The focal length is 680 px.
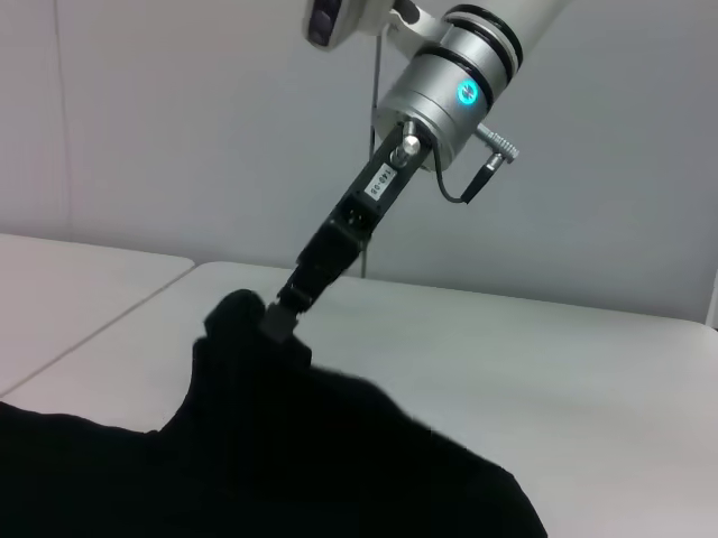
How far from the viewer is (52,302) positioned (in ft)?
2.185

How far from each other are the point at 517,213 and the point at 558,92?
0.432ft

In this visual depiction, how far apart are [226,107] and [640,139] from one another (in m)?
0.445

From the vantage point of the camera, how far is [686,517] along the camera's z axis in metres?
0.413

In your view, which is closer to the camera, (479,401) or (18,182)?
(479,401)

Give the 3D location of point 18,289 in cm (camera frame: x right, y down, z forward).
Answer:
(-33.3, 1.7, 69.1)

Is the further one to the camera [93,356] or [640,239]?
[640,239]

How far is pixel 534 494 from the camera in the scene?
0.425 metres

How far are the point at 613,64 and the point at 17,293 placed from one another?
63.3cm

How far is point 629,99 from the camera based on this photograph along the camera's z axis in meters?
0.694

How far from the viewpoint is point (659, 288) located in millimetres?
746

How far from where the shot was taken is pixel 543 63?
698 millimetres

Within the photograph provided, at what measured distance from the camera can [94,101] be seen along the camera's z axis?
803mm

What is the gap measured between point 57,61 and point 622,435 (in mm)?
710

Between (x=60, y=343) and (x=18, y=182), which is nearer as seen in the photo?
(x=60, y=343)

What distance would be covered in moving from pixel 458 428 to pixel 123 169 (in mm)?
534

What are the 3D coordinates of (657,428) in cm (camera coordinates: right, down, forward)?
(22.6, 11.5, 51.0)

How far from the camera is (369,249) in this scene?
794mm

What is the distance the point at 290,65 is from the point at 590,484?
20.69 inches

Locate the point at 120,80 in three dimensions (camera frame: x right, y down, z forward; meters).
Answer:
(-0.264, -0.221, 0.789)

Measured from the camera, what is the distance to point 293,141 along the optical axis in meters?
0.774
